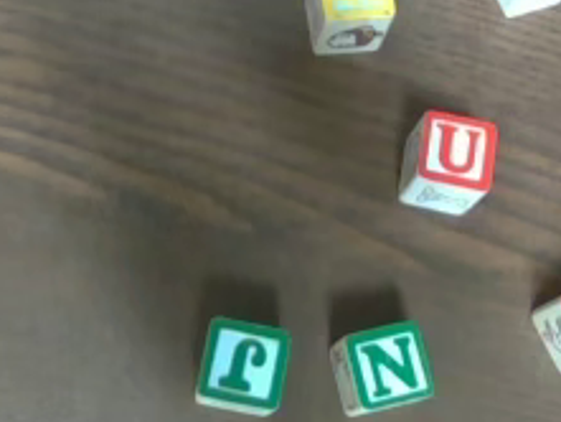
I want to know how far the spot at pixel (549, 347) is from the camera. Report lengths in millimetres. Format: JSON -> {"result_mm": 345}
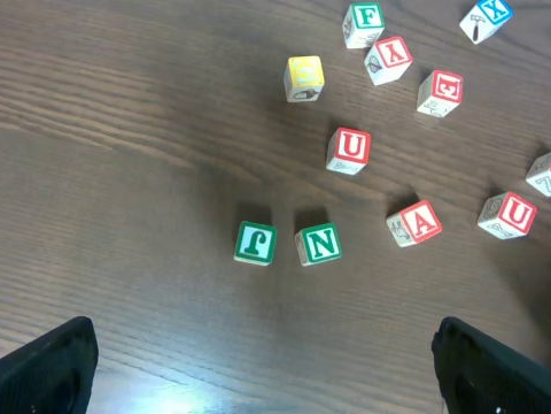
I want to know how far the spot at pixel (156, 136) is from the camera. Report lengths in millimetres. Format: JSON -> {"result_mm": 344}
